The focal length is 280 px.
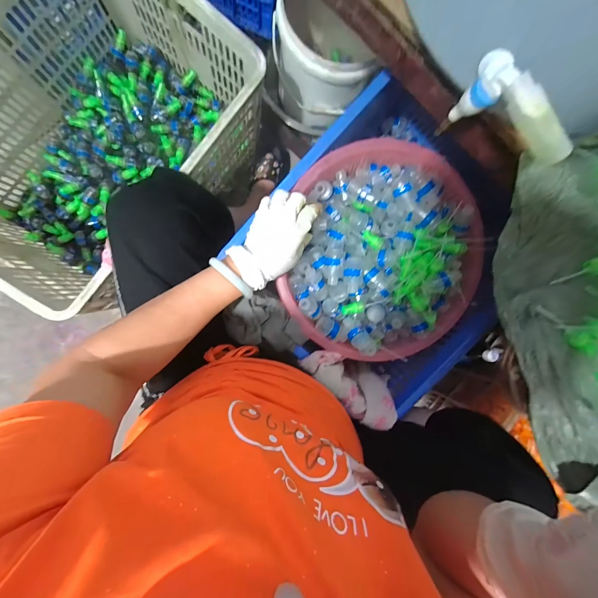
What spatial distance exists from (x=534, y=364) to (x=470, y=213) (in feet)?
0.84

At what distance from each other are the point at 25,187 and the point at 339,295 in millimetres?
877

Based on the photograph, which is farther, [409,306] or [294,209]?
[409,306]

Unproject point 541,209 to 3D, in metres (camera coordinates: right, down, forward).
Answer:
(0.308, -0.114, 0.358)

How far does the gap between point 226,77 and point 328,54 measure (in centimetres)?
37.4

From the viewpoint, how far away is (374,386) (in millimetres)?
526

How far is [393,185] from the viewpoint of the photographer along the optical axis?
46.1cm

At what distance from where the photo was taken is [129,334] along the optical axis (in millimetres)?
303

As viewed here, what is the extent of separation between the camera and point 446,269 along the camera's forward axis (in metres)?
0.49

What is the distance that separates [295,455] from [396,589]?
10.6 cm

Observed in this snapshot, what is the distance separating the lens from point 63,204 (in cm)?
72.3

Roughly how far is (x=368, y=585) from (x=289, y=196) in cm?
39.4

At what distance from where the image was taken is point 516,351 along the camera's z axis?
326 mm

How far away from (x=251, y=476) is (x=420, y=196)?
0.45 metres

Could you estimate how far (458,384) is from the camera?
0.84 metres

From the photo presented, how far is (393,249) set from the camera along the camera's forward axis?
506mm

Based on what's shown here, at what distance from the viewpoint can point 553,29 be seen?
1.063 ft

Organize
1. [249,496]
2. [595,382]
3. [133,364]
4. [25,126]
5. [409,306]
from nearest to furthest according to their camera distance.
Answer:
[249,496] → [133,364] → [595,382] → [409,306] → [25,126]

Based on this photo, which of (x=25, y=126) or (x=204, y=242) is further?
(x=25, y=126)

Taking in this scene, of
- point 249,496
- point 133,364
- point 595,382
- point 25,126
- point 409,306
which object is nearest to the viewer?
point 249,496

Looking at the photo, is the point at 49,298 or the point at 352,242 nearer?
the point at 352,242

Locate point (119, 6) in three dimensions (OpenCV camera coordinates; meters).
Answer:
(-0.405, -0.660, 0.636)

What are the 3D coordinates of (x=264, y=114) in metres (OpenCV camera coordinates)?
(-0.093, -0.500, 0.763)
